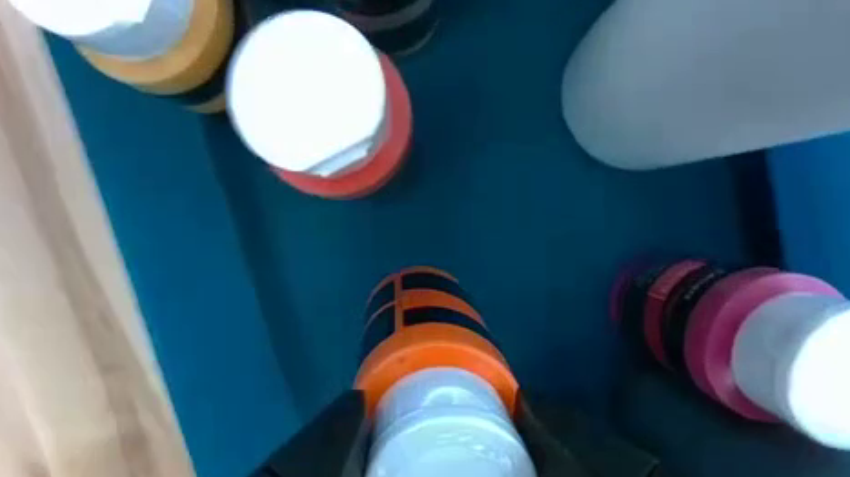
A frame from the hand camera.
Input: The red-orange bottle @ column 313, row 102: how wide (inches)? Use a full sentence.
Output: A grasp on the red-orange bottle @ column 313, row 102 requires a jaw opening of about 1.0 inches.
Input: Tell me which of the orange bottle @ column 434, row 419 and the pink bottle @ column 781, row 343 sits nearer to the lens. Use a full sentence.
Output: Checking the orange bottle @ column 434, row 419 against the pink bottle @ column 781, row 343, the one with less depth is the orange bottle.
